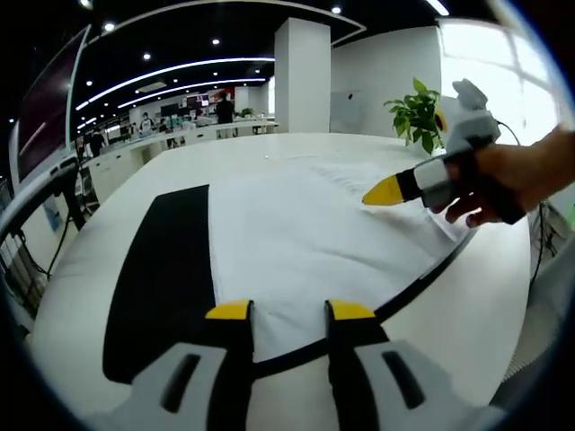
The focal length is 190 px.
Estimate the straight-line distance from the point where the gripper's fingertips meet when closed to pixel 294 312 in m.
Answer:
0.006

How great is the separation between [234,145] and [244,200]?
56.6cm

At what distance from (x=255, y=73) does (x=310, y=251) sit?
279.61 inches

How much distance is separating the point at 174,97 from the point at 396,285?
24.581ft

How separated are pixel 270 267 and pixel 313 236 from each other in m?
0.054

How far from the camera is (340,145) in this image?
70.6 cm

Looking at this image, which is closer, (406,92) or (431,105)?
(431,105)

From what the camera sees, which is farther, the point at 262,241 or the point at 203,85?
the point at 203,85

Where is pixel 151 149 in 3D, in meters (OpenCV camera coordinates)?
(-2.255, -1.078, 2.341)

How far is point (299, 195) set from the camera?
265 millimetres

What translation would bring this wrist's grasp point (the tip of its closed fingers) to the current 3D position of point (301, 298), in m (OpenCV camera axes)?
(0.005, 0.000, 0.009)

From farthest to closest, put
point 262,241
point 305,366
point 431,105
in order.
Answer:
point 431,105 > point 262,241 > point 305,366

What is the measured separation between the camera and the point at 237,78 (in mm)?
5087

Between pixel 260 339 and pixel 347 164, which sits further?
pixel 347 164

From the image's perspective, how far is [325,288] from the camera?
0.131 m

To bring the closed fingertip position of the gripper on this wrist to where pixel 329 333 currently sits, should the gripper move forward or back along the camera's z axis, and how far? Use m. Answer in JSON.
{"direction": "back", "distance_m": 0.027}

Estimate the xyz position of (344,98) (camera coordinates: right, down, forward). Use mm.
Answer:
(1017, -2176, 2921)

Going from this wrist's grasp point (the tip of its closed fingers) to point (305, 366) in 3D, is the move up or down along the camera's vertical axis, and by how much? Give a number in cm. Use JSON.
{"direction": "down", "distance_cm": 3.0}

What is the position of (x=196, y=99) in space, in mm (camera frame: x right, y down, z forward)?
(-2404, -2997, 3762)

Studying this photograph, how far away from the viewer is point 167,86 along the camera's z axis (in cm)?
420.8

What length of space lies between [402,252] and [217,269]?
0.550 ft

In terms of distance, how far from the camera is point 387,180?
168 millimetres

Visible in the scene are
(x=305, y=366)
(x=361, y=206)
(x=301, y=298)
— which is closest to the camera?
(x=305, y=366)

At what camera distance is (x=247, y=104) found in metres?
5.800

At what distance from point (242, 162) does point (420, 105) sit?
0.786m

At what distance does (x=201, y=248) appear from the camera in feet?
0.574

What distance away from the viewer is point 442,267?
142 millimetres
